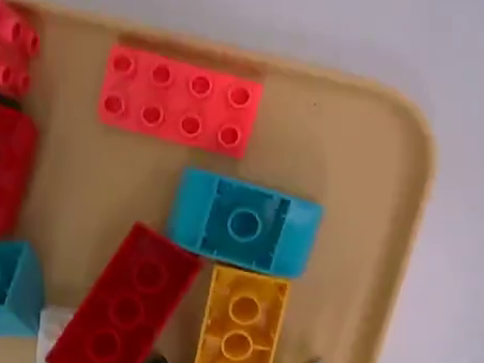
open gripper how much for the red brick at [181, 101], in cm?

around 3.2 centimetres

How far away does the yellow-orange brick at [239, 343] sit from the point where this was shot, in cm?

around 17.9 centimetres

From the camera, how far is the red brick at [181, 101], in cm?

around 17.4 centimetres

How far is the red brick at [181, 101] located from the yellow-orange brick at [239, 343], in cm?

around 10.5 centimetres

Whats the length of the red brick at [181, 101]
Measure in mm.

around 65 millimetres

